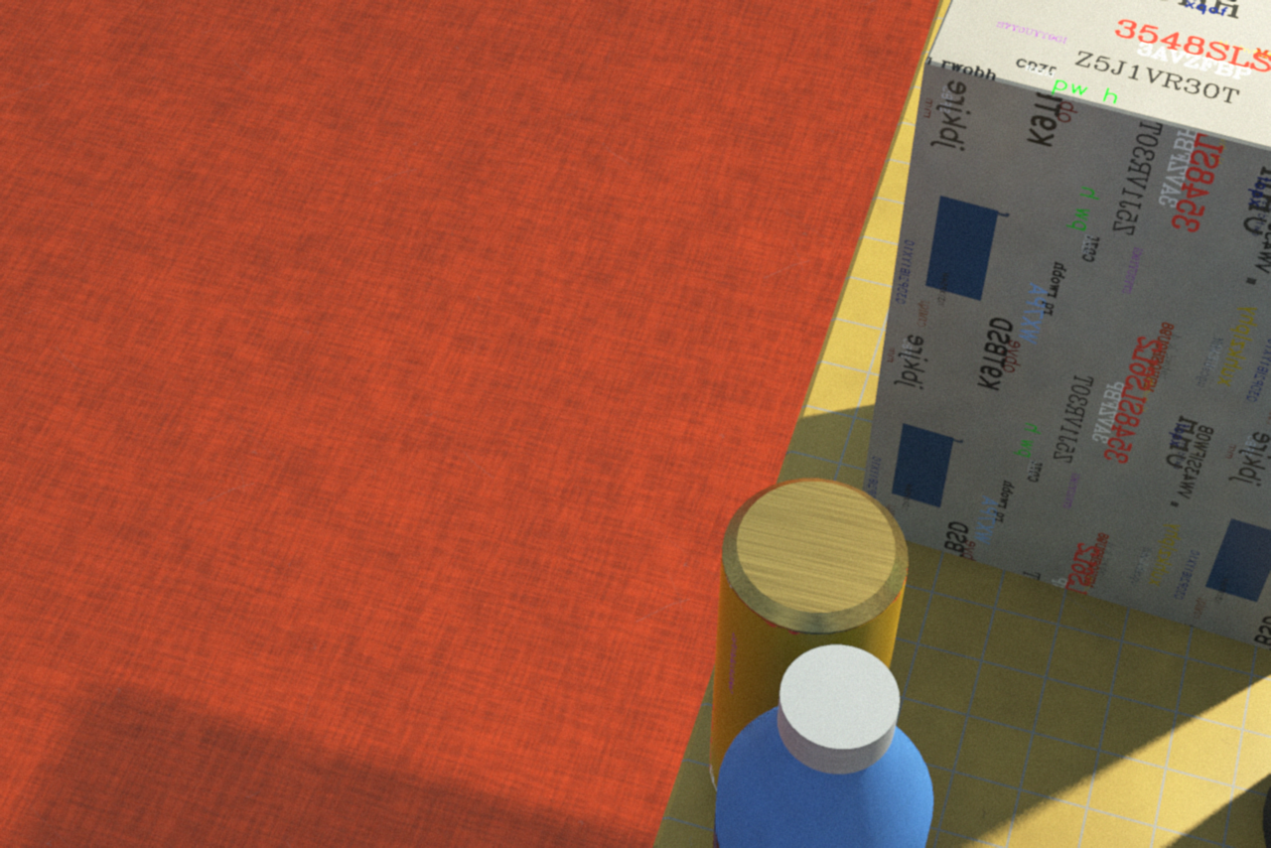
What's the camera depth reading for the spot at pixel column 374, row 758?
It's 5.5ft away.
Determine the distance from the spot at pixel column 820, row 631 to the spot at pixel column 94, row 621.
My estimate is 4.1ft.
The spot at pixel column 1216, row 581 or the spot at pixel column 820, row 631, farther from camera?
It would be the spot at pixel column 1216, row 581.
the spot at pixel column 94, row 621 or the spot at pixel column 352, row 172 nearer to camera
the spot at pixel column 94, row 621
Is the spot at pixel column 117, row 85 or the spot at pixel column 414, row 549 the nearer one?
The spot at pixel column 414, row 549 is nearer.
